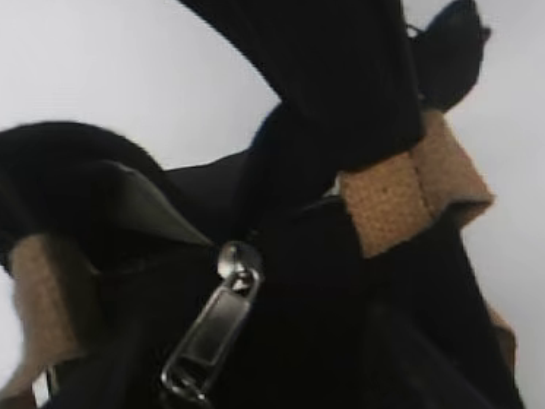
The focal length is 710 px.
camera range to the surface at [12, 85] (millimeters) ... 354
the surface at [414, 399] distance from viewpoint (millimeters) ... 90
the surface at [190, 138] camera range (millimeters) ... 348
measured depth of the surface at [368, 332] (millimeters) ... 112
